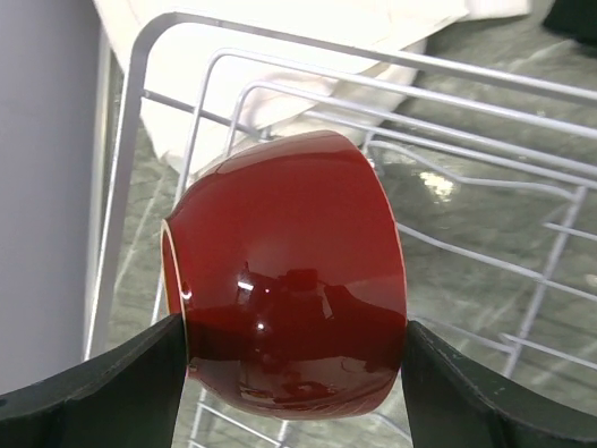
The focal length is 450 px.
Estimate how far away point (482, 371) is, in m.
0.099
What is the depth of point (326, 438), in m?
0.304
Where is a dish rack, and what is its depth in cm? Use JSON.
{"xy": [408, 138], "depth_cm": 25.4}
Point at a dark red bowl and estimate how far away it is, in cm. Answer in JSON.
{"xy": [284, 263], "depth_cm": 13.2}
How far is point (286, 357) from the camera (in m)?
0.134
